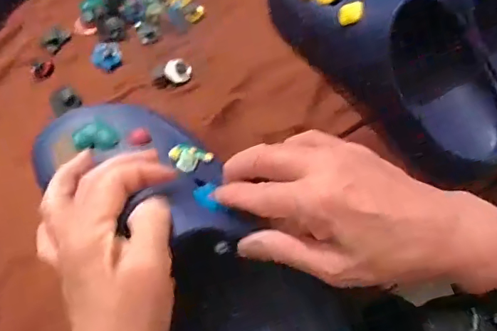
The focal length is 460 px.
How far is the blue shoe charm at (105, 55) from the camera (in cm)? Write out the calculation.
Edge pixels: (90, 58), (122, 58)
Physical size ≈ 3.0 cm
Apparent size = 122 - 90 = 32 px
Distance = focal length × physical size / apparent size = 460 × 3.0 / 32 = 43.1 cm
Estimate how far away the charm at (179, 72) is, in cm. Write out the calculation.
Edge pixels: (163, 72), (192, 72)
Physical size ≈ 2.7 cm
Apparent size = 192 - 163 = 29 px
Distance = focal length × physical size / apparent size = 460 × 2.7 / 29 = 42.8 cm
